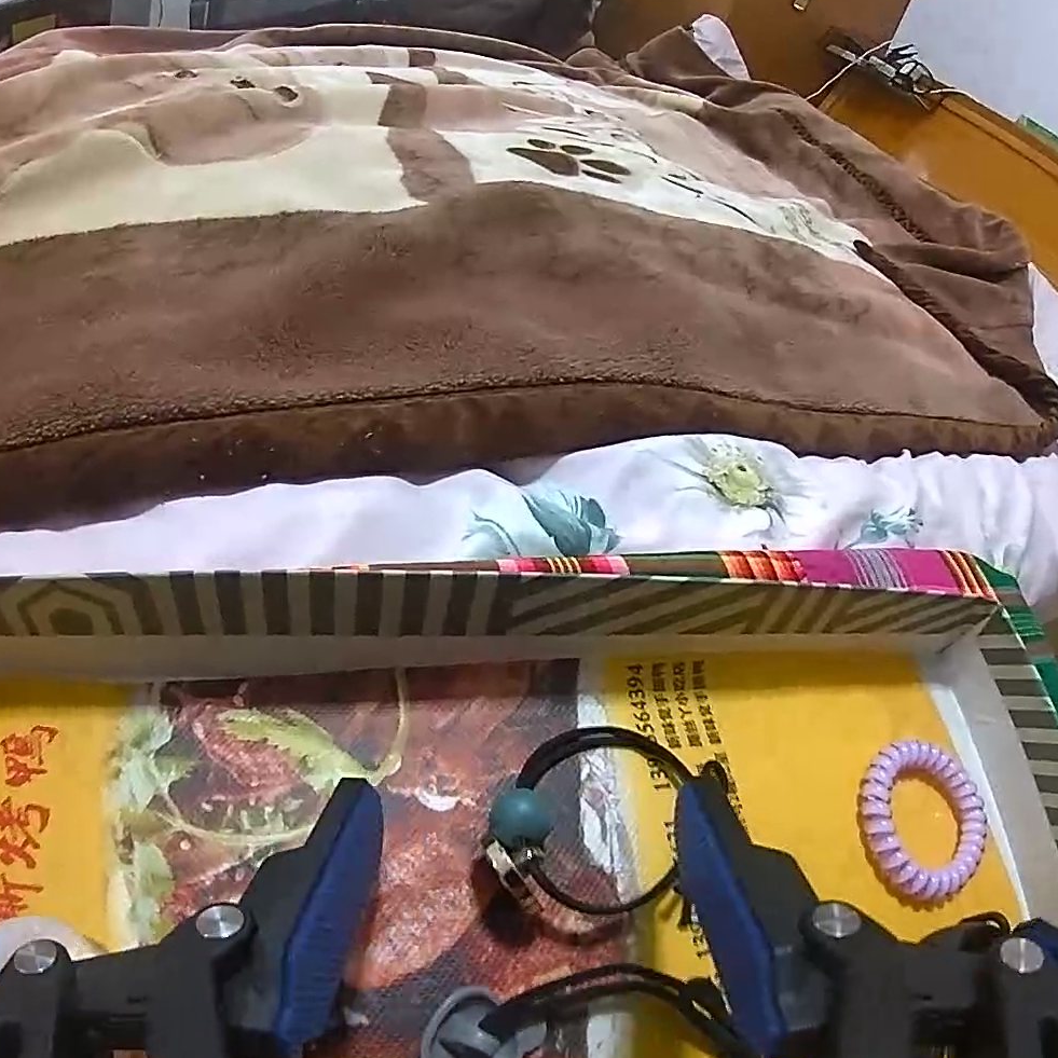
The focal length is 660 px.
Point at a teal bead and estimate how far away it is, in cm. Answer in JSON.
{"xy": [519, 820], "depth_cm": 13.4}
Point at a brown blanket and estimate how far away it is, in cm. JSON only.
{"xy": [141, 265], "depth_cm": 30.3}
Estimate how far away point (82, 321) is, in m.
0.262
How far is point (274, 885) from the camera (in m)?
0.085
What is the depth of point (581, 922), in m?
0.136
